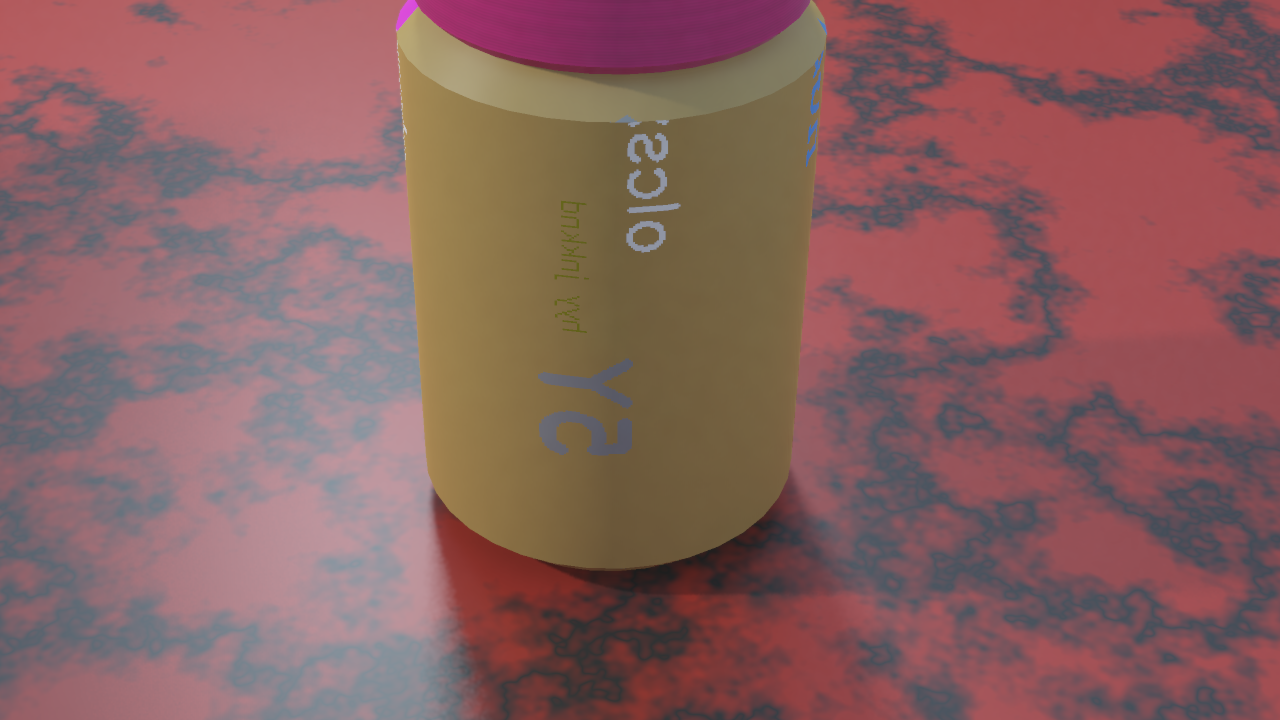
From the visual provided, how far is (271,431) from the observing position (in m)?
0.33

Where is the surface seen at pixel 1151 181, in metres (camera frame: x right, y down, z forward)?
(0.120, -0.042, 0.409)

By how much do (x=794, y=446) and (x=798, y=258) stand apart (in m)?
0.06

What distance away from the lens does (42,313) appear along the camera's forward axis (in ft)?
1.17

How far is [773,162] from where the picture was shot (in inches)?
10.09

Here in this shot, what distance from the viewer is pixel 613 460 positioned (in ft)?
0.90

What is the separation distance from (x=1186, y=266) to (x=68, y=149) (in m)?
0.26

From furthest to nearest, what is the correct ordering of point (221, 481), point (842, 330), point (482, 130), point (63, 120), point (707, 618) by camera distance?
point (63, 120) → point (842, 330) → point (221, 481) → point (707, 618) → point (482, 130)

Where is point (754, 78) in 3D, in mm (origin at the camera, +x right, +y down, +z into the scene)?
(16, -40, 248)

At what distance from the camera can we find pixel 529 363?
10.52 inches

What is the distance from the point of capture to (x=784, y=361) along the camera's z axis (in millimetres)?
285

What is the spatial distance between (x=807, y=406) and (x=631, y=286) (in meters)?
0.09

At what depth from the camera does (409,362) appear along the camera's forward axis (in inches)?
13.60

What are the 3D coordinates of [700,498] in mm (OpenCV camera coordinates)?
(10, 23, 285)

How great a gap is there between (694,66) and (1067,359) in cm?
13.8

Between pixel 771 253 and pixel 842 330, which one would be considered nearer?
pixel 771 253

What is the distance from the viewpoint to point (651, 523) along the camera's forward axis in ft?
0.93

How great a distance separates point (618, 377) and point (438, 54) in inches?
2.17

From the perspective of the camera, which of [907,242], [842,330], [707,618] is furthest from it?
[907,242]

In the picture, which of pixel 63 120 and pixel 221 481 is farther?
pixel 63 120

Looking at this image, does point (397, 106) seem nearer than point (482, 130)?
No

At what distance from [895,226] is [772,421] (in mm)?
115

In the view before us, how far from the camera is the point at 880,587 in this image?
29.4 cm
